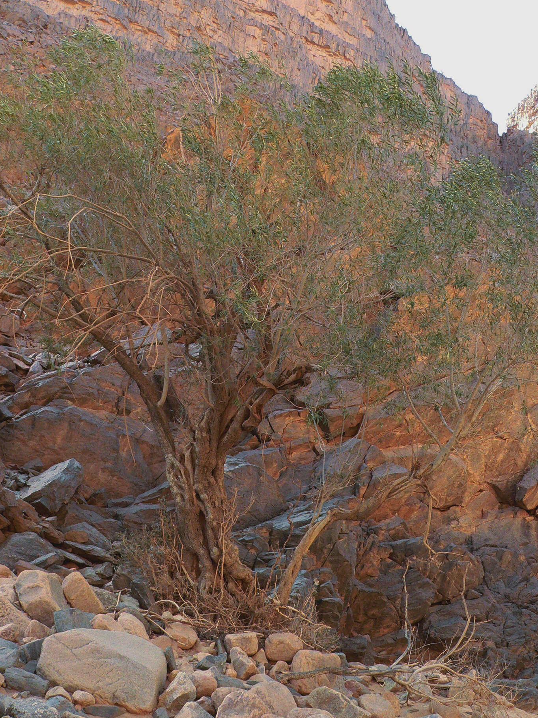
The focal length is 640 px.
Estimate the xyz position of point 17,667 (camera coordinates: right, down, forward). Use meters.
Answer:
(-2.11, 2.59, 5.44)

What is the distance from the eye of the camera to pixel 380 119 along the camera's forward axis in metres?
11.7

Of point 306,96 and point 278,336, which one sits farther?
point 306,96

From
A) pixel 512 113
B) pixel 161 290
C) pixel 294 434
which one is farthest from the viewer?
pixel 512 113

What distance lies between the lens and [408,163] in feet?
35.2

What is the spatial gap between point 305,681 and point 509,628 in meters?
9.81

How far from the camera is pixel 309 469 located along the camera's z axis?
1732cm

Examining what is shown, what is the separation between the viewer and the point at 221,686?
6611mm

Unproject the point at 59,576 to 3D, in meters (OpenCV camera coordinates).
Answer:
(-2.67, 2.77, 8.23)

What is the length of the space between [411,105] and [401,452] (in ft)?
34.5

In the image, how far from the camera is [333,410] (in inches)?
712

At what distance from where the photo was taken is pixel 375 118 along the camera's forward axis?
1049cm

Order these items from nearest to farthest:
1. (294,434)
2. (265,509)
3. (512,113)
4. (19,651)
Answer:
1. (19,651)
2. (265,509)
3. (294,434)
4. (512,113)

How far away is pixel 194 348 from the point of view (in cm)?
1638

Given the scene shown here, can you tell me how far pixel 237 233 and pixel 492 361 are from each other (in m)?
4.84

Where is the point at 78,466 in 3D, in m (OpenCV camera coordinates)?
(-3.78, 2.14, 12.79)

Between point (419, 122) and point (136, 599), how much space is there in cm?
855

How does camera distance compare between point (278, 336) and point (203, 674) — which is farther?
point (278, 336)

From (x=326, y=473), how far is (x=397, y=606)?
11.6ft

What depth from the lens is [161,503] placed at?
1213 centimetres

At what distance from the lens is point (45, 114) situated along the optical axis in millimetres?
10660

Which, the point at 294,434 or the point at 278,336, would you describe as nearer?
the point at 278,336

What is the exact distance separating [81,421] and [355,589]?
24.5 ft
